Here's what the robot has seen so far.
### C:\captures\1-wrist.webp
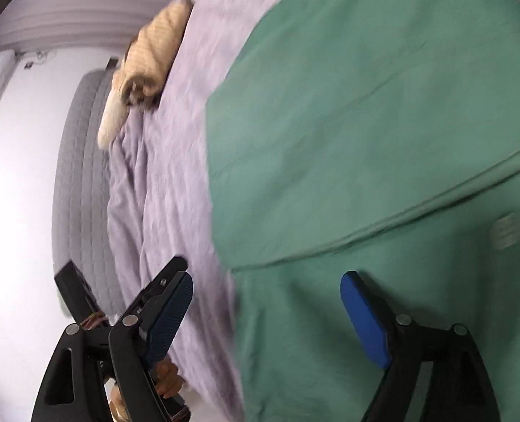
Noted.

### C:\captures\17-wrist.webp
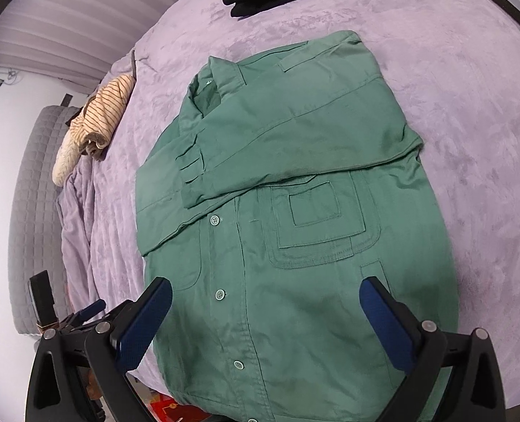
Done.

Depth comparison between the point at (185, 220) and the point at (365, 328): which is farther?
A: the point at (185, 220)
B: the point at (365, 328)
A

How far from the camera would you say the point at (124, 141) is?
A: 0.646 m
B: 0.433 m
A

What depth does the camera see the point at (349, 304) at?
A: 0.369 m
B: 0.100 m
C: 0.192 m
C

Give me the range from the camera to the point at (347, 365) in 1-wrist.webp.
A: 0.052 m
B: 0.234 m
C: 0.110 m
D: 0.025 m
C

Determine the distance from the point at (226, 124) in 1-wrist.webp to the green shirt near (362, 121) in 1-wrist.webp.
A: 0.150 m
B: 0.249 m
A

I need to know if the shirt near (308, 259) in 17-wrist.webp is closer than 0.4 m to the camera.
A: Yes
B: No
A

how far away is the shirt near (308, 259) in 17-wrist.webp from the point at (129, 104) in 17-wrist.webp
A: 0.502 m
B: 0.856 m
B

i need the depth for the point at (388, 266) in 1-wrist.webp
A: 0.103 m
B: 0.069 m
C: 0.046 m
A

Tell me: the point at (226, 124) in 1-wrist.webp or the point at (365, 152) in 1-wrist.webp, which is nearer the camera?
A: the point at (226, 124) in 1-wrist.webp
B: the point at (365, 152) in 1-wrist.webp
B

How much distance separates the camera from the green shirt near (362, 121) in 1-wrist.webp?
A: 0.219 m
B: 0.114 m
B

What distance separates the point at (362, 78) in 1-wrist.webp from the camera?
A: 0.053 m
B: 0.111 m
B

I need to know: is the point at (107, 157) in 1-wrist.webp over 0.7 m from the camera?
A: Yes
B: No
A

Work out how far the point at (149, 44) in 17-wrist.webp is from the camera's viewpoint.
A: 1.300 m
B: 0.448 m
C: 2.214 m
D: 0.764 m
D

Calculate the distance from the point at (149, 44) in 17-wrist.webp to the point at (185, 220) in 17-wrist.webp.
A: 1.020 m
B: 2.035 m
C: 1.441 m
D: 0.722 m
A

